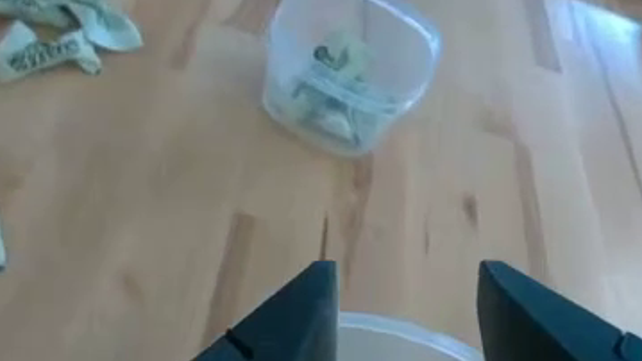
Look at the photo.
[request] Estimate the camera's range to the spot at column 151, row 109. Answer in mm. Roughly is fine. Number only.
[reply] 298
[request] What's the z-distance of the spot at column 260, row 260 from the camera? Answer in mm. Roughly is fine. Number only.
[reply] 264
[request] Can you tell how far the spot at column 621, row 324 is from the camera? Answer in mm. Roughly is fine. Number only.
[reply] 307
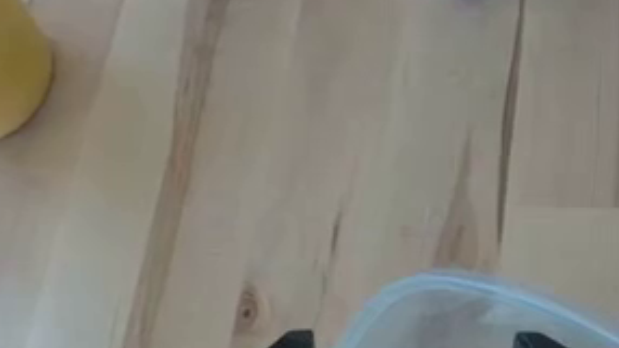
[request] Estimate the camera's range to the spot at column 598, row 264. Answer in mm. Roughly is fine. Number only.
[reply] 203
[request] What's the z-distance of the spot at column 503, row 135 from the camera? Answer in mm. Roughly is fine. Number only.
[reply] 231
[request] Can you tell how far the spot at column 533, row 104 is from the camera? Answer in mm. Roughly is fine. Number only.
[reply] 232
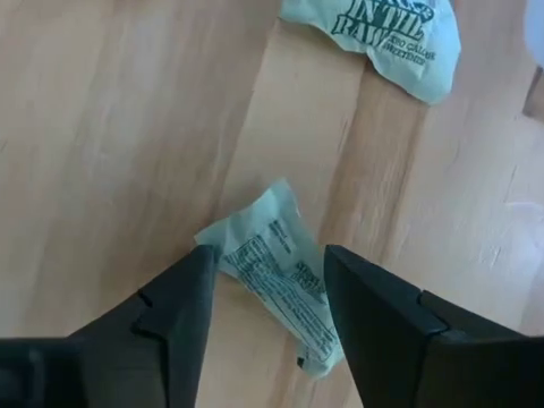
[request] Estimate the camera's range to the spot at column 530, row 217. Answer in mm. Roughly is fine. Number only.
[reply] 129
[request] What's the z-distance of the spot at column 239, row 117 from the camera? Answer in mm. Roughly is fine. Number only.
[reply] 105
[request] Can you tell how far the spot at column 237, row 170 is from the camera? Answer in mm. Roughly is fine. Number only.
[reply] 106
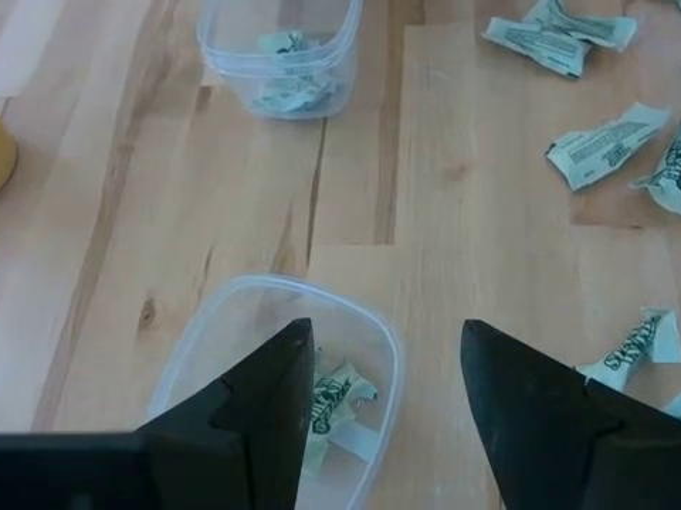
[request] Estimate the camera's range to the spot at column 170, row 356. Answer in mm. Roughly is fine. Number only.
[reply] 230
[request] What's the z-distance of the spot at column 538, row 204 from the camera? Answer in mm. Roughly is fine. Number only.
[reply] 233
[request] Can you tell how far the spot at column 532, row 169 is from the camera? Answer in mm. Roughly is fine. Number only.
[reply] 241
